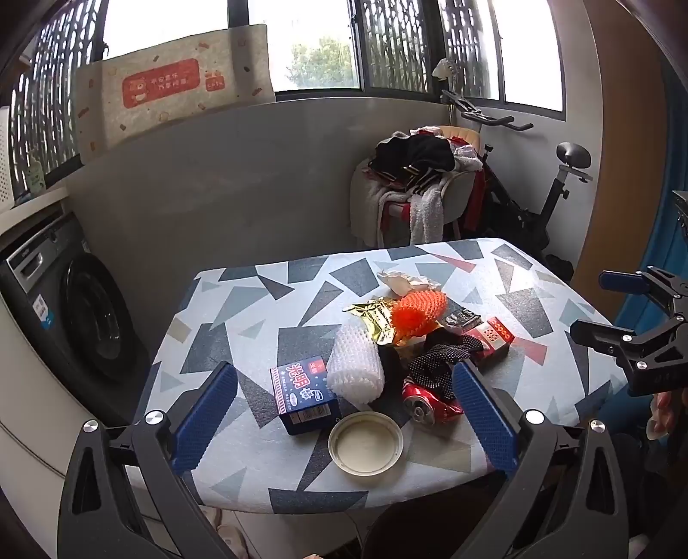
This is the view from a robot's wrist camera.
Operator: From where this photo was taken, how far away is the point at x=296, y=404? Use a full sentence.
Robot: The camera is separated from the point at x=296, y=404 by 31cm.
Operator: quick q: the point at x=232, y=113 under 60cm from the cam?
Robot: nope
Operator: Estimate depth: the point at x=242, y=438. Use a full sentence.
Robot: Along the camera's viewing axis, the point at x=242, y=438 is 30cm out.
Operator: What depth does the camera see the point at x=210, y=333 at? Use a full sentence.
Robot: Relative to the camera, the point at x=210, y=333 sits at a depth of 48cm.
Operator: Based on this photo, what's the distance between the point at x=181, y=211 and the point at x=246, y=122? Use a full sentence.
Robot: The Euclidean distance from the point at x=181, y=211 to the point at x=246, y=122 measures 48cm.
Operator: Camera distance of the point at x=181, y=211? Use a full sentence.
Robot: From the lens, the point at x=181, y=211 is about 95cm away.
